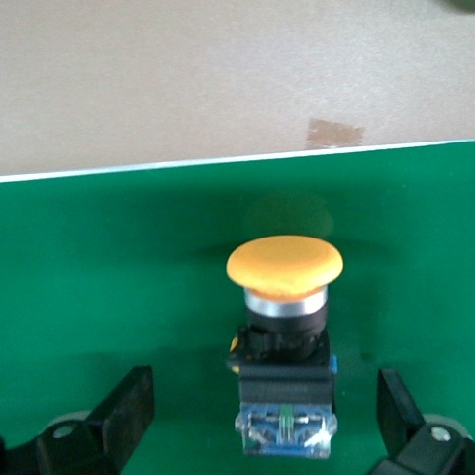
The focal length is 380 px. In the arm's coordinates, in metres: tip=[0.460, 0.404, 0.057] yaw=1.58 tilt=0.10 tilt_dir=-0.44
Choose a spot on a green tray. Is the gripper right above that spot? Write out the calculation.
Green tray: pixel (471, 289)
Going straight down, the gripper lands at: (269, 378)
Gap right in the picture ~ 0.080 m
Gap up in the picture ~ 0.042 m
Picture right, in the arm's axes = (cos(yaw), sin(yaw)) = (cos(1.58), sin(1.58)) = (-0.009, 1.000)
Picture up, in the arm's axes = (-sin(yaw), cos(yaw)) = (-1.000, -0.009)
Move = gap right * picture right + gap up * picture up = 0.080 * (-0.009, 1.000) + 0.042 * (-1.000, -0.009) = (-0.043, 0.080) m
Goal = tip + move = (0.460, 0.404) + (-0.043, 0.080) = (0.417, 0.484) m
Distance to move = sqrt((-0.043)**2 + 0.080**2) = 0.091 m
Lined up (within 0.02 m)? 0.091 >= 0.02, so no
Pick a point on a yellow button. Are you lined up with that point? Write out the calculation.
Yellow button: pixel (282, 267)
Going straight down, the gripper lands at: (269, 378)
Gap right in the picture ~ 0.008 m
Gap up in the picture ~ 0.057 m
Picture right, in the arm's axes = (cos(yaw), sin(yaw)) = (cos(1.58), sin(1.58)) = (-0.009, 1.000)
Picture up, in the arm's axes = (-sin(yaw), cos(yaw)) = (-1.000, -0.009)
Move = gap right * picture right + gap up * picture up = 0.008 * (-0.009, 1.000) + 0.057 * (-1.000, -0.009) = (-0.057, 0.007) m
Goal = tip + move = (0.460, 0.404) + (-0.057, 0.007) = (0.403, 0.411) m
Distance to move = sqrt((-0.057)**2 + 0.007**2) = 0.057 m
Lined up (within 0.02 m)? 0.057 >= 0.02, so no
